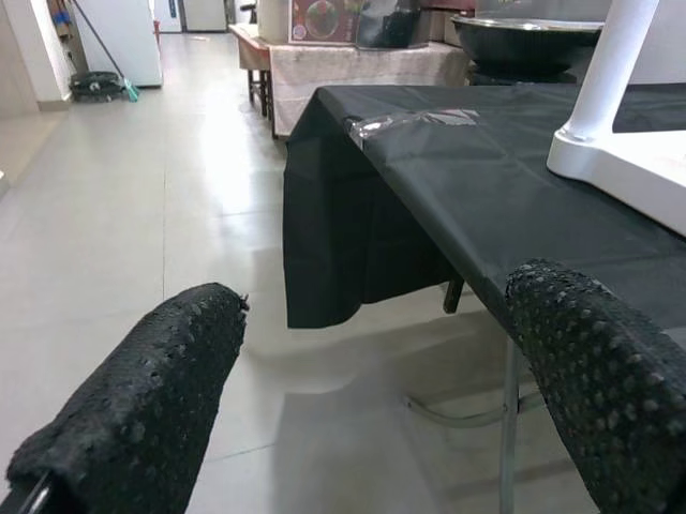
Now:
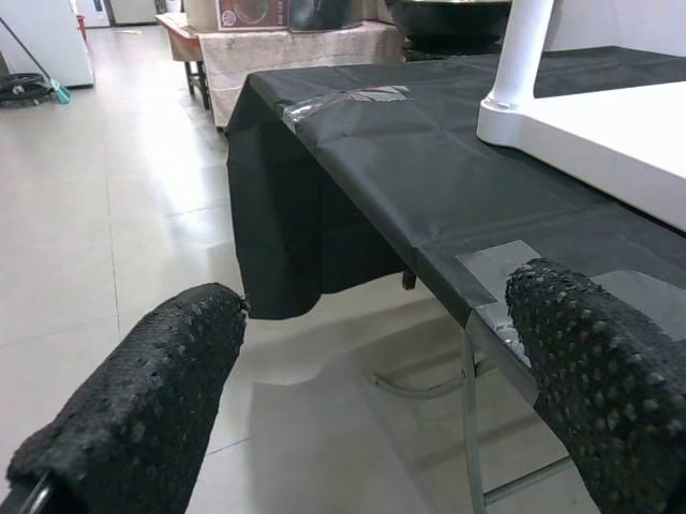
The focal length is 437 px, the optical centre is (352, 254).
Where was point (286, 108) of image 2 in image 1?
[354, 124]
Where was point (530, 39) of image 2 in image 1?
[615, 71]
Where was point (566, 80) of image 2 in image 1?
[642, 116]
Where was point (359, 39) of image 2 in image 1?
[424, 59]
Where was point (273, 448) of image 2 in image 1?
[301, 457]
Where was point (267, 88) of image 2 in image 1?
[335, 102]
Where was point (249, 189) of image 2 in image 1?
[304, 198]
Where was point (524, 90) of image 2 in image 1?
[603, 124]
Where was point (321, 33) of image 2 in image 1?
[386, 52]
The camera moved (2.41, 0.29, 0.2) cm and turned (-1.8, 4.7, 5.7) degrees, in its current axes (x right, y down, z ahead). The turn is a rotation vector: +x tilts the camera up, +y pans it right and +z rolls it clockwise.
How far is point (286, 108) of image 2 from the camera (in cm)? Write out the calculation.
Match in image 1: (354, 124)
Lens distortion: small
With the camera's turn undone = (354, 124) rotated by (1.8, -4.7, -5.7) degrees = (304, 111)
Shift in x = 304 − 286 = 18 px
Pixels from centre = 304 − 352 = -48 px
Depth = (focal length × move right − pixels from centre × move ahead) / shift = (437 × 2.41 − (-48) × 0.2) / 18 = (1053.17 − (-9.6)) / 18 = 1062.77 / 18 = 59.0 cm
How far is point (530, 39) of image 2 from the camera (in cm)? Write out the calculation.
Match in image 1: (615, 71)
Lens distortion: small
With the camera's turn undone = (615, 71) rotated by (1.8, -4.7, -5.7) degrees = (553, 40)
Shift in x = 553 − 530 = 23 px
Pixels from centre = 553 − 352 = 201 px
Depth = (focal length × move right − pixels from centre × move ahead) / shift = (437 × 2.41 − 201 × 0.2) / 23 = (1053.17 − 40.2) / 23 = 1012.97 / 23 = 44.0 cm
